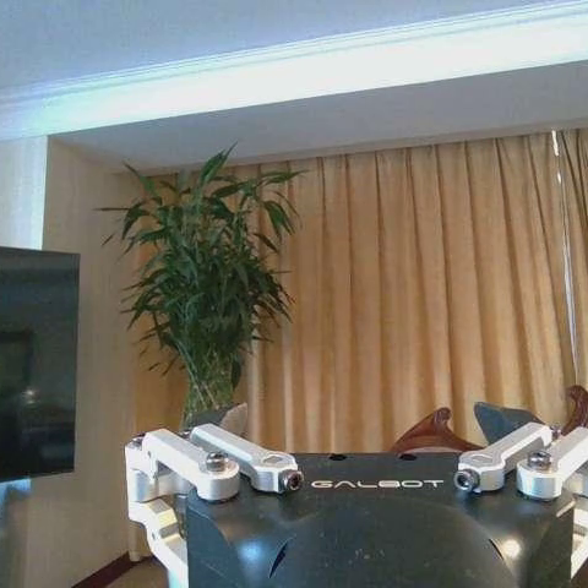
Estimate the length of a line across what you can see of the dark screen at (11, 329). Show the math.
Actual size ≈ 93.5 cm
Edges: (11, 248), (11, 480)
Size in the image = 480 − 248 = 232 px
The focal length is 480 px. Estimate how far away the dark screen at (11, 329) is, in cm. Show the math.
Depth = focal length × actual size ÷ size in the image = 480 × 93.5 ÷ 232 = 193.4 cm
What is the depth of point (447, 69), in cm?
200.2
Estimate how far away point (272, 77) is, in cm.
213.8
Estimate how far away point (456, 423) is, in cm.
255.9
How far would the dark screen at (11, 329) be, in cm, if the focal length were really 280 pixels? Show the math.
Depth = focal length × actual size ÷ size in the image = 280 × 93.5 ÷ 232 = 112.8 cm
